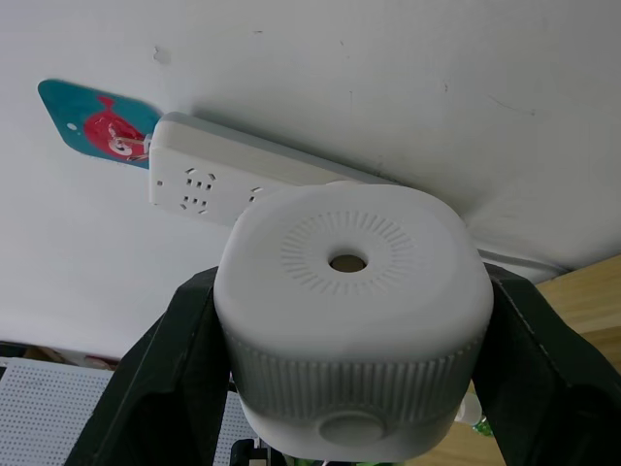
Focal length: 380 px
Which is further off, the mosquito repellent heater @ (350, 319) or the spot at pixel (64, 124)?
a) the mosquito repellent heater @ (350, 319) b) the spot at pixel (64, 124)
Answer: b
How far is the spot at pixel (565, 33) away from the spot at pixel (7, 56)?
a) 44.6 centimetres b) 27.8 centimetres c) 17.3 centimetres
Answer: b
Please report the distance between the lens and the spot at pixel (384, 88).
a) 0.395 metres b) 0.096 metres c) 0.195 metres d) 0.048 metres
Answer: c
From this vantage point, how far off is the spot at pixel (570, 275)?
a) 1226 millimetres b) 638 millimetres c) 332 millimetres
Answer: c
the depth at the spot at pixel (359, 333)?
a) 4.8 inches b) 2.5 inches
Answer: b
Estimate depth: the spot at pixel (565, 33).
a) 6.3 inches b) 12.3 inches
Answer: a
